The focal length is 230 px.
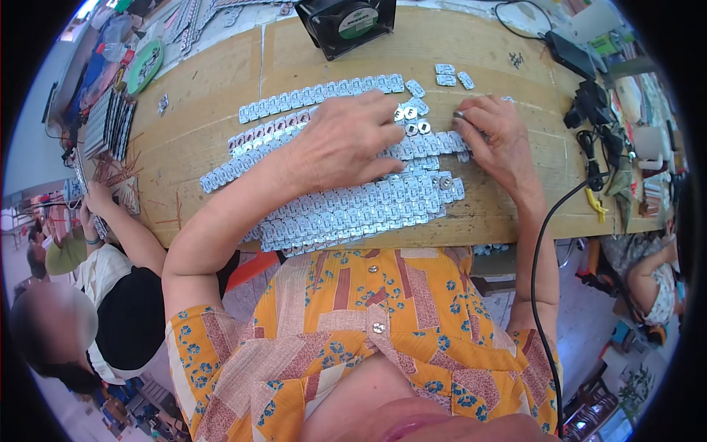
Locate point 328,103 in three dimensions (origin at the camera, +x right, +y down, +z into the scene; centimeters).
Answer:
(-2.2, -12.3, 19.5)

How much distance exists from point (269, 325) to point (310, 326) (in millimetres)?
46

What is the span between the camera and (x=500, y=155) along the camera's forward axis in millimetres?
197

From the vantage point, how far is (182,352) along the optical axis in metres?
0.164

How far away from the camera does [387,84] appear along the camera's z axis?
26.3 centimetres

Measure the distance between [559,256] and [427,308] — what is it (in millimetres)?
1469

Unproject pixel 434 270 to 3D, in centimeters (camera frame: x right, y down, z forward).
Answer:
(10.7, 5.1, 27.3)

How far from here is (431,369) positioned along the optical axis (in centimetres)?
14.2

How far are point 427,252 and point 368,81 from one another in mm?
255

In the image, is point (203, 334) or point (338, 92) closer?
point (203, 334)

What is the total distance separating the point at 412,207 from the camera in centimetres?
28.4

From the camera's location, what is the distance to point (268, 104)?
0.936 feet

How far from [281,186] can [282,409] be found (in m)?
0.198

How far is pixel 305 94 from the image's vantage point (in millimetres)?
278

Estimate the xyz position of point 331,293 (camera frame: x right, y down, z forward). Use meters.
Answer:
(-0.022, 0.071, 0.253)

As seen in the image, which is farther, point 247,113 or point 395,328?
point 247,113

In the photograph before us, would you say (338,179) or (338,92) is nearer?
(338,179)

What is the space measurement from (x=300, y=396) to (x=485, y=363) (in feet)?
0.562

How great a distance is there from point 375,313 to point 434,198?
0.162 meters

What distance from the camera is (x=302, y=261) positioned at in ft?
1.078

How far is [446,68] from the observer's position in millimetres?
245
